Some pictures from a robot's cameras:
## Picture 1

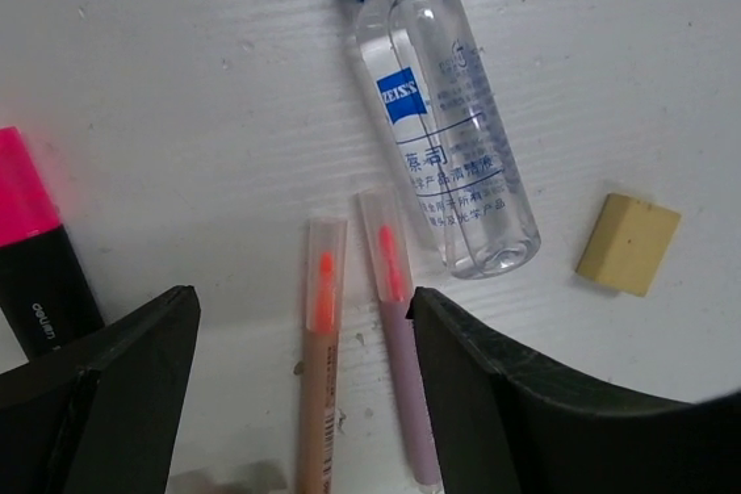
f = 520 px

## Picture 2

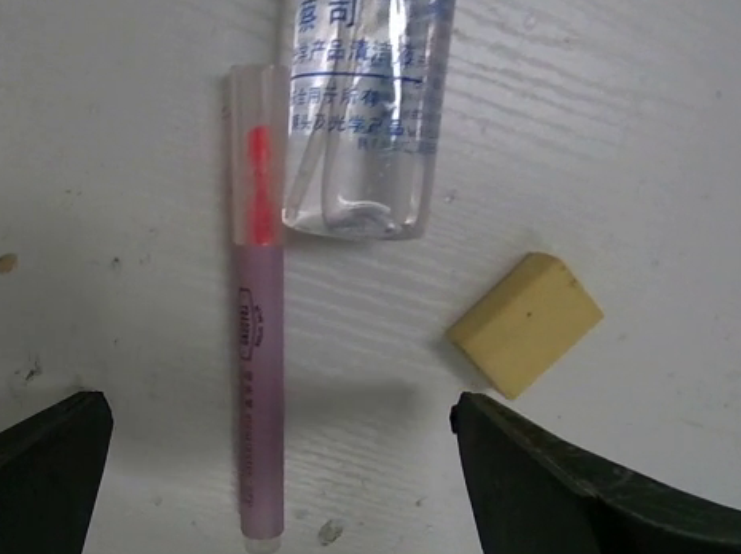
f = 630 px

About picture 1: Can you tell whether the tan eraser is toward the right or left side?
right
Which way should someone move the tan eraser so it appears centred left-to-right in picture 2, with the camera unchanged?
left
